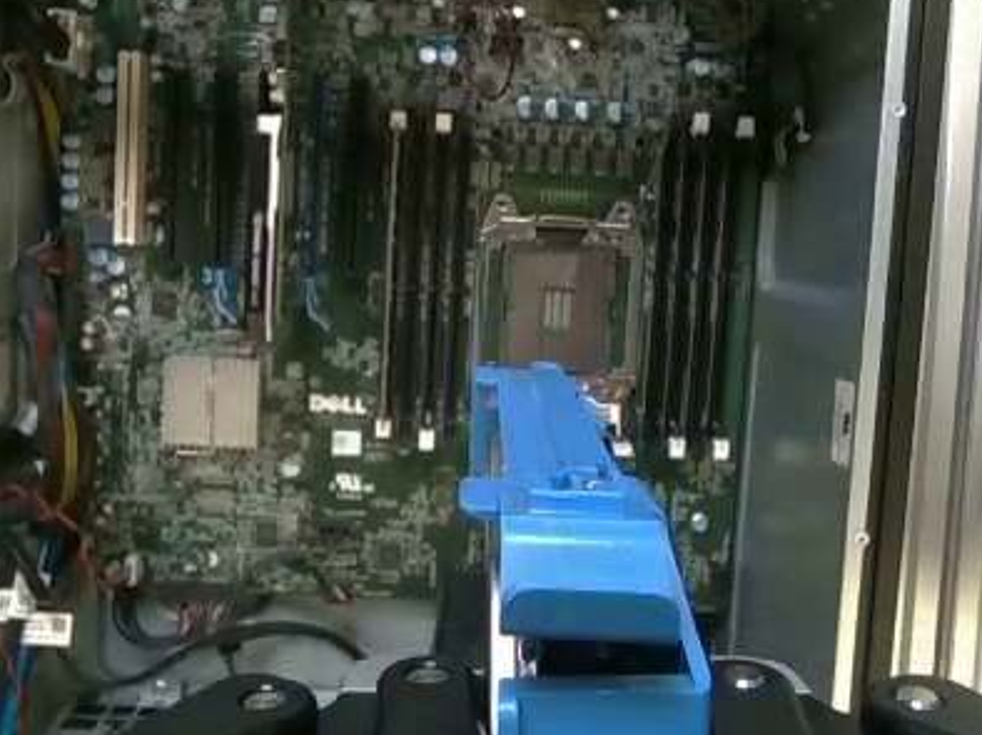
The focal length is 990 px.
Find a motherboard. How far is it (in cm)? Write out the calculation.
Location: (340, 195)
Endpoints: (83, 285), (748, 285)
Size in the image = 748 - 83 = 665 px
Real size ≈ 31.3 cm
Distance = focal length · real size / size in the image = 990 · 31.3 / 665 = 46.6 cm
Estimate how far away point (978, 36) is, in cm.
48.2
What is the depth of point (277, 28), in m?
0.45
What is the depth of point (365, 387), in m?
0.47
